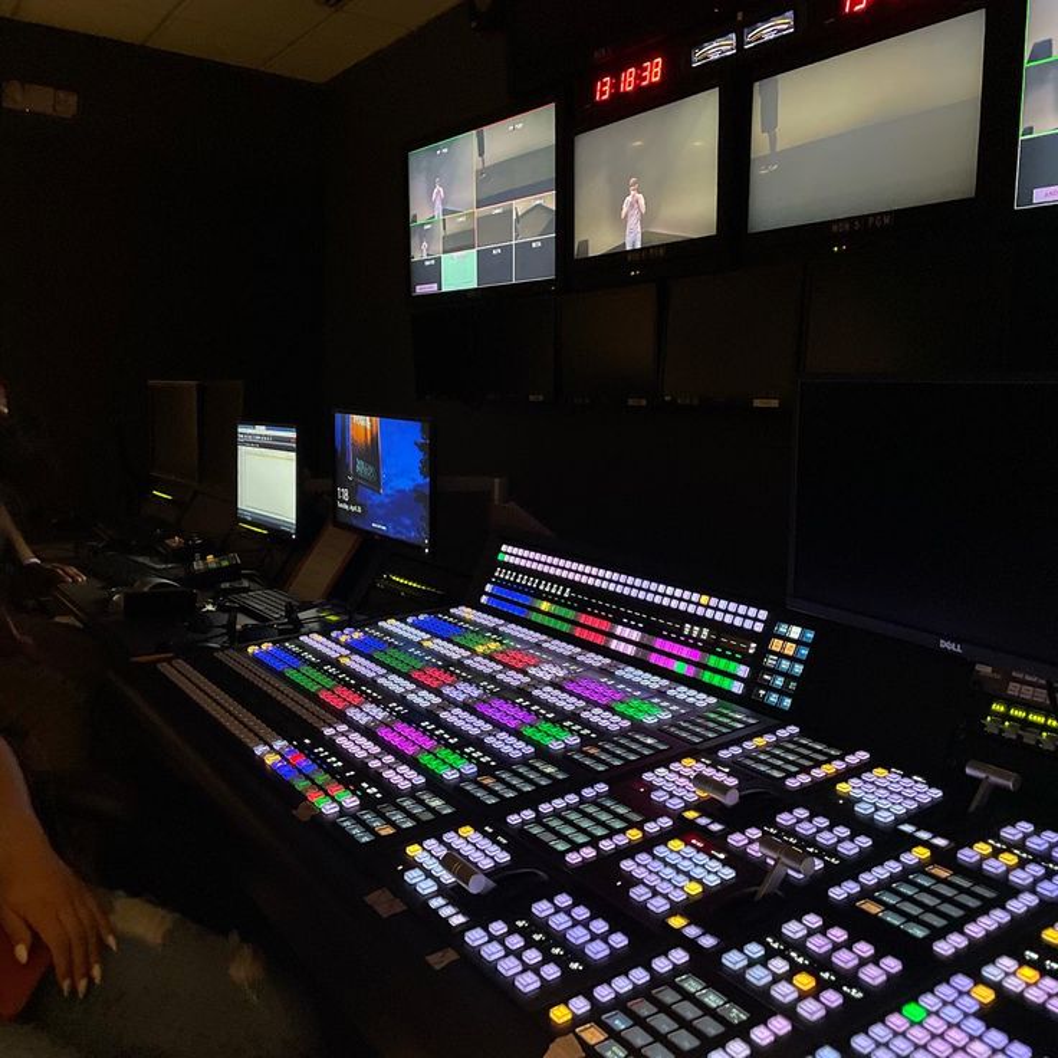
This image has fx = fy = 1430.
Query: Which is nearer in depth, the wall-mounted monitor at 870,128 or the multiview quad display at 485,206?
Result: the wall-mounted monitor
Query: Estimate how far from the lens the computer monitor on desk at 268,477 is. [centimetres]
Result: ~382.3 centimetres
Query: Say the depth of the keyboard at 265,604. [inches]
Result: ~134.4 inches
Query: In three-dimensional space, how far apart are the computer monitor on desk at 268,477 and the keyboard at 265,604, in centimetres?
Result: ~52.2 centimetres
